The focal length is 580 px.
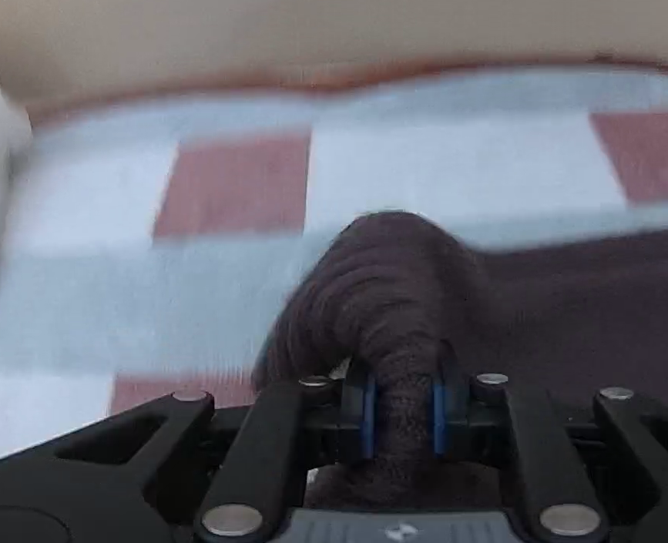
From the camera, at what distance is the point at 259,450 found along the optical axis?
8.3 cm

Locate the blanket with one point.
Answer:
(468, 160)

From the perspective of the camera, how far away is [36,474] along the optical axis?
0.071 metres

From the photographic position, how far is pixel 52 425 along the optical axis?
0.666 ft

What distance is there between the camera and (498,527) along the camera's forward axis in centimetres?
6.2

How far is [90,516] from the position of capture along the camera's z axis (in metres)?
0.064
